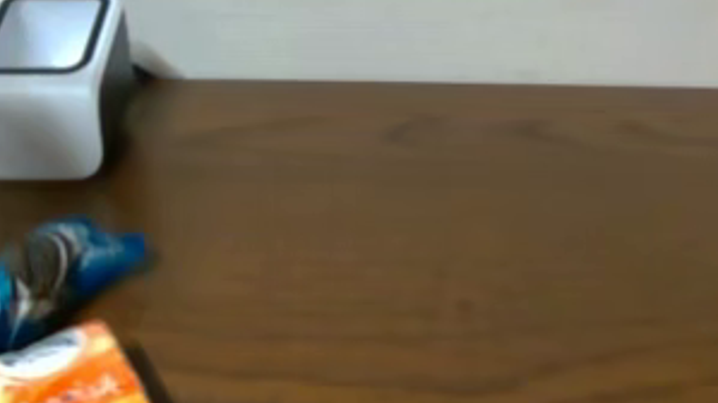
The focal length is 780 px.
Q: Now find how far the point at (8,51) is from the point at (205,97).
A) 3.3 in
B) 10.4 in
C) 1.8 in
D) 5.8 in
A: D
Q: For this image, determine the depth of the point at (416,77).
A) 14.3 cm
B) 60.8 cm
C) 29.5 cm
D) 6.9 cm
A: B
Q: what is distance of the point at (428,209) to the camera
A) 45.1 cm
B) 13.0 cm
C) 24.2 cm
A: A
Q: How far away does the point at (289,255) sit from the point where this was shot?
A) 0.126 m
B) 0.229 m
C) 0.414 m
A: C
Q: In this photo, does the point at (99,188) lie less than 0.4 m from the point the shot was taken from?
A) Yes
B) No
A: B
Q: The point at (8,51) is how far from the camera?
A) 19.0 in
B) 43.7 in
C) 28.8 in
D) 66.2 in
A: A
